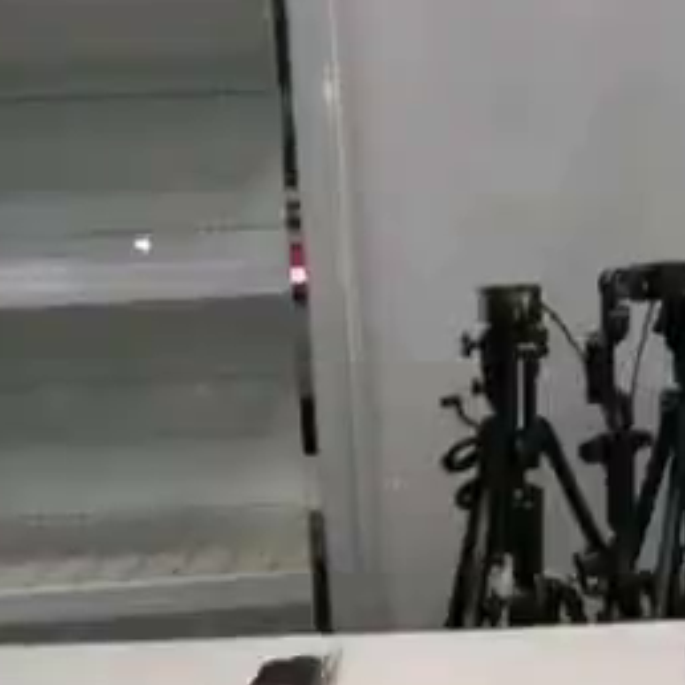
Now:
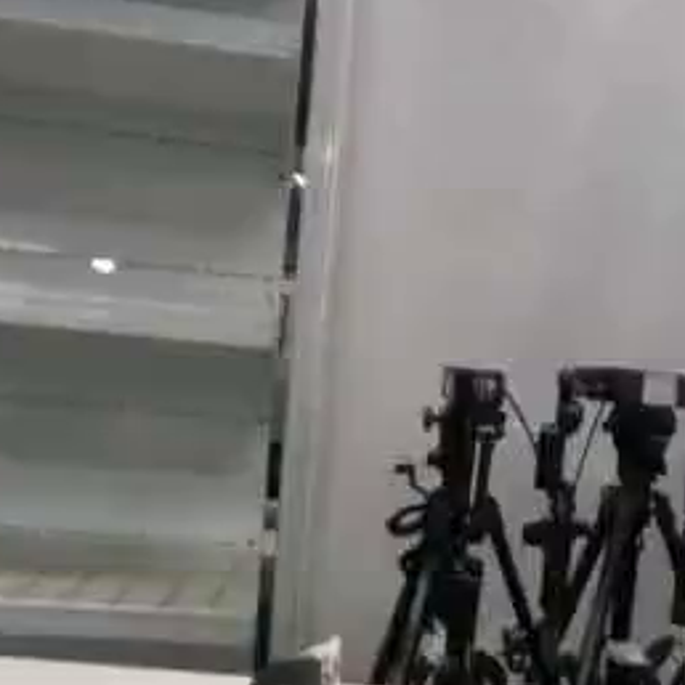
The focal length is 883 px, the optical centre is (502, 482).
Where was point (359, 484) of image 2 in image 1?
[405, 424]
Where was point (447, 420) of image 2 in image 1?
[487, 345]
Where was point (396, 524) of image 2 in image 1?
[451, 460]
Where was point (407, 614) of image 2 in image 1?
[472, 551]
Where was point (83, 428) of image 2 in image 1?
[125, 405]
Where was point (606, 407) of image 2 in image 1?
[654, 307]
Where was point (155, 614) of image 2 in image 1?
[214, 582]
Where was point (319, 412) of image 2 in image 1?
[359, 356]
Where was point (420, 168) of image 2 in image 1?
[427, 83]
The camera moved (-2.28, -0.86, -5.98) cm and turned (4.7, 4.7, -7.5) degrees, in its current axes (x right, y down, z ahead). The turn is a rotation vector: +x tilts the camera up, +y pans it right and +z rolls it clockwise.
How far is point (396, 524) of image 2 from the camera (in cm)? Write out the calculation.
In image 1: (451, 460)
Lens distortion: small
Corrected for the turn = (451, 460) rotated by (-4.7, -4.7, 7.5) degrees = (376, 521)
Disparity in x = 376 - 396 = -20 px
Pixels from centre = 376 - 502 = -126 px
Depth = (focal length · move right - pixels from centre · move ahead) / disparity = (883 · (-2.28) - (-126) · (-5.98)) / (-20) = (-2013.24 - 753.48) / (-20) = -2766.72 / (-20) = 138.3 cm
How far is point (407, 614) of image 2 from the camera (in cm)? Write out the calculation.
In image 1: (472, 551)
Lens distortion: small
Corrected for the turn = (472, 551) rotated by (-4.7, -4.7, 7.5) degrees = (385, 616)
Disparity in x = 385 - 407 = -22 px
Pixels from centre = 385 - 502 = -117 px
Depth = (focal length · move right - pixels from centre · move ahead) / disparity = (883 · (-2.28) - (-117) · (-5.98)) / (-22) = (-2013.24 - 699.66) / (-22) = -2712.9 / (-22) = 123.3 cm
